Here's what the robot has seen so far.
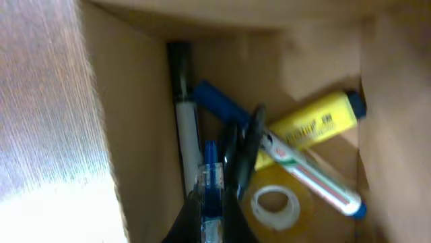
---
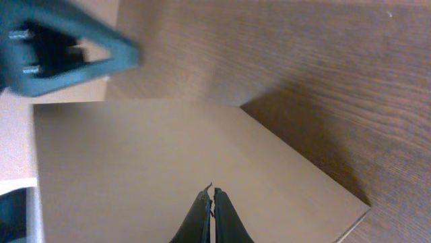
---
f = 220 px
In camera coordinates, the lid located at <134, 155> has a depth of 15 cm.
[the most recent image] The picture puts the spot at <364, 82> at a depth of 21 cm.
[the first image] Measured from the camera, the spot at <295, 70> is 16 cm away.
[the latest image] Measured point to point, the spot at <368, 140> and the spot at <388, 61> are 7 cm apart.
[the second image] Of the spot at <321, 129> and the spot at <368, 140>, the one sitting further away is the spot at <321, 129>.
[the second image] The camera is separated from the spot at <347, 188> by 21 cm.
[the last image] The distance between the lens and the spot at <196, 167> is 15 cm.
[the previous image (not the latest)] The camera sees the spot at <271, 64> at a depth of 16 cm.
